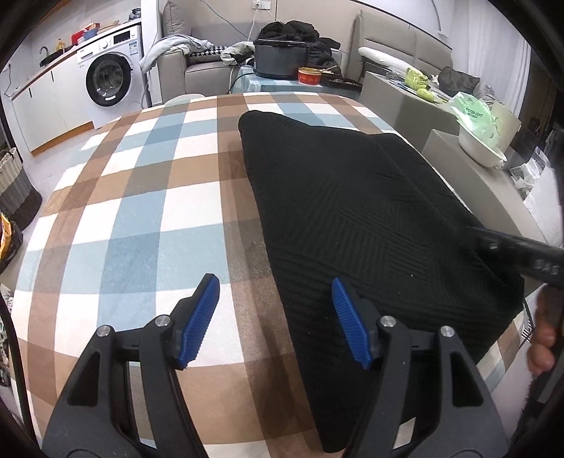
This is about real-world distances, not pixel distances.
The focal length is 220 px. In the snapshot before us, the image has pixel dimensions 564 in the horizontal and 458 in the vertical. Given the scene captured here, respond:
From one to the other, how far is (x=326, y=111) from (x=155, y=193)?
411 mm

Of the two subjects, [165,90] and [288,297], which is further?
[165,90]

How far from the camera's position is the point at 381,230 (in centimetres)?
18.0

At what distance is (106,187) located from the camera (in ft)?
0.842

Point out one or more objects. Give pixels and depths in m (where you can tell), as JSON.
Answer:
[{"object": "black box", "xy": [278, 58], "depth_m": 1.018}, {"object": "green packet", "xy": [483, 140]}, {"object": "checked tablecloth", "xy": [140, 218], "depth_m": 0.223}, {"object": "black knitted garment", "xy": [352, 211], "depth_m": 0.188}, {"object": "washing machine", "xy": [112, 73]}]

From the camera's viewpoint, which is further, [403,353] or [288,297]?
[288,297]

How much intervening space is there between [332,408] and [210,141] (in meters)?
0.374

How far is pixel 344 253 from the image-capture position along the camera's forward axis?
15.8cm

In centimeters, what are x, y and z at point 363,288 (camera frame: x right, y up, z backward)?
(6.2, -4.4, -14.0)

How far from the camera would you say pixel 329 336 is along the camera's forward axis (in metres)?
0.116

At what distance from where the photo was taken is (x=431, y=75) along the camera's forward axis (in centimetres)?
231.0

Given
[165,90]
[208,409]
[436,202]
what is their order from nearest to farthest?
[208,409] < [436,202] < [165,90]

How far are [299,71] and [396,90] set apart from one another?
61.5cm

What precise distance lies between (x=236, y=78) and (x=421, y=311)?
199.6 cm

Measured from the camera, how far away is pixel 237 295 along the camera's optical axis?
0.583 feet

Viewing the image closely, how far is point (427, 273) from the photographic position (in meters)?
0.156

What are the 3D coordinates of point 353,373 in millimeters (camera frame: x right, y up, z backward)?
(47, -88, -103)

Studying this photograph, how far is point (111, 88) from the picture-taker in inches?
54.72
